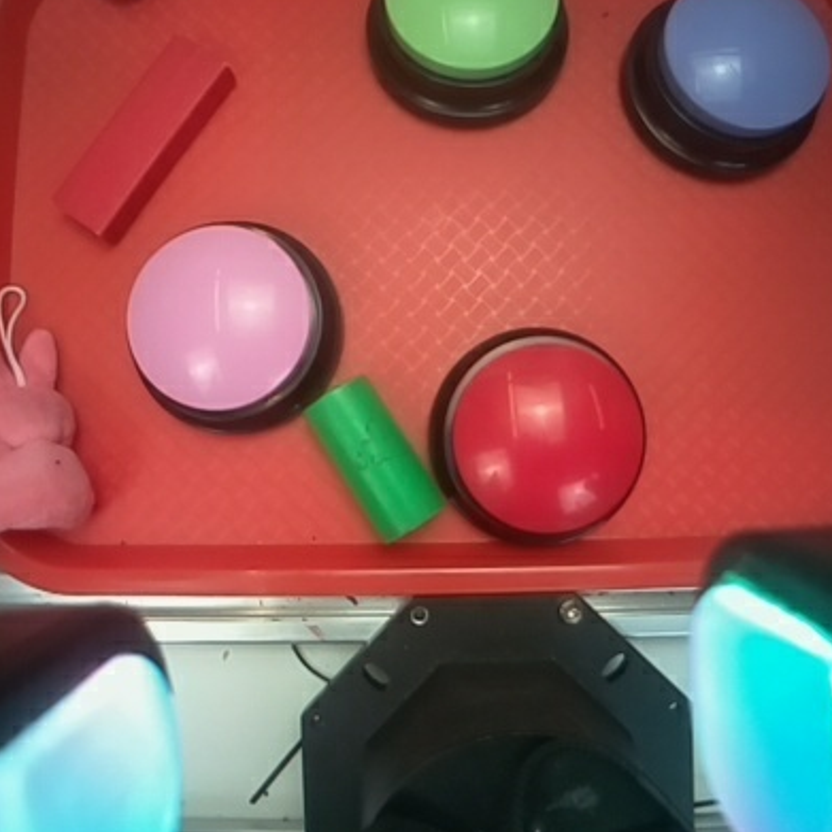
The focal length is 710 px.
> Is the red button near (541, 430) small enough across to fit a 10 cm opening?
yep
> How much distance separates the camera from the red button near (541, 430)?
26.0 cm
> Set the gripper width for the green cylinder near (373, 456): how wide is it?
2.9 cm
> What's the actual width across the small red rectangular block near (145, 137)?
3.3 cm
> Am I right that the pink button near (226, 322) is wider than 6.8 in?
nope
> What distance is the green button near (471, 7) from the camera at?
27.1 cm
